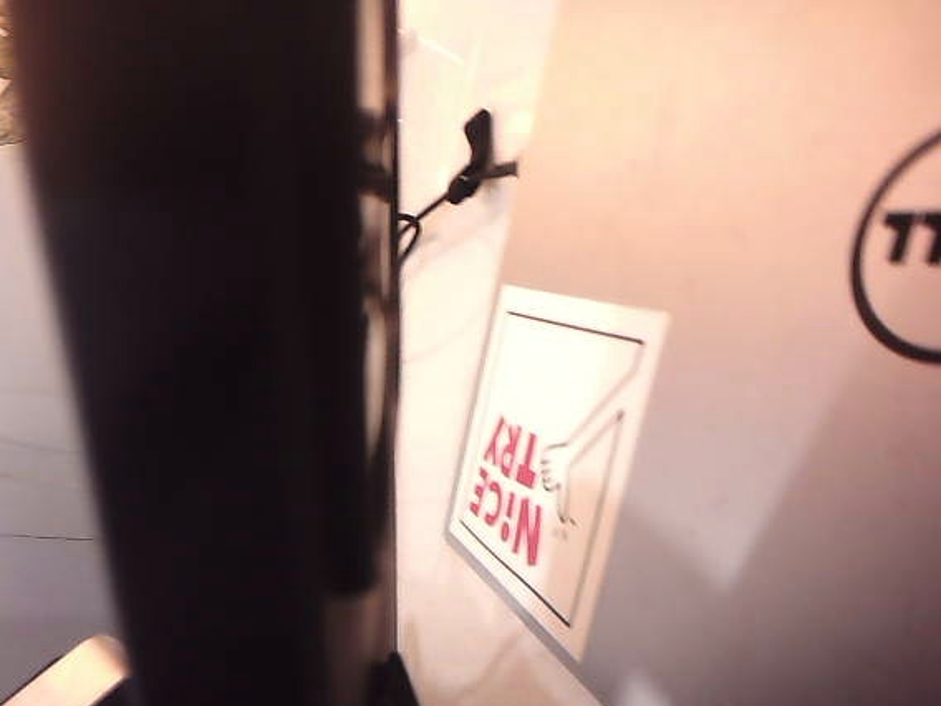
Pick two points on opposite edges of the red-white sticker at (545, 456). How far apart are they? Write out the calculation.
True span ≈ 9.2 cm
Opposite edges: (508, 599), (586, 301)
Span in the image = √((586 − 508)² + (599 − 301)²) = 308 px
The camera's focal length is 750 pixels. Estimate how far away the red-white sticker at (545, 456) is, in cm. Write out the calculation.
Depth = focal length × true span / span in the image = 750 × 9.2 / 308 = 22.4 cm
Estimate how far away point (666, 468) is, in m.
0.17
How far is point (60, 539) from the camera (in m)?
1.04
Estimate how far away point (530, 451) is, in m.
0.23
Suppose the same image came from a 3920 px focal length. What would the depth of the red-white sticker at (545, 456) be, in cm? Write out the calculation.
Depth = focal length × true span / span in the image = 3920 × 9.2 / 308 = 117.1 cm
